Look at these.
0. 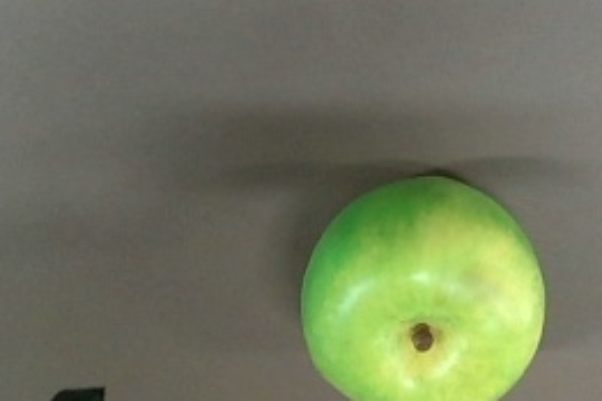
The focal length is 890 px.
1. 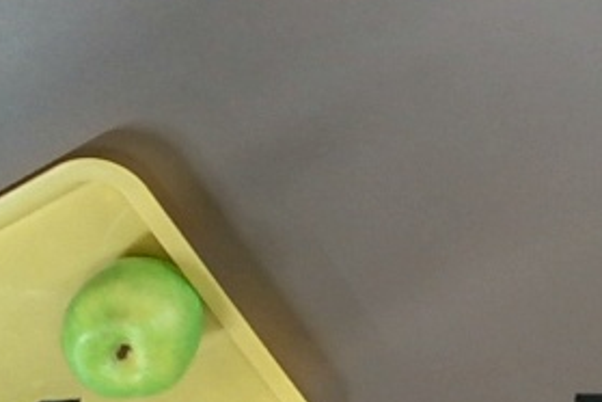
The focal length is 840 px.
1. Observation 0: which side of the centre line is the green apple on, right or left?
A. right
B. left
A.
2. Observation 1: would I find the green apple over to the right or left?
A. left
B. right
A.
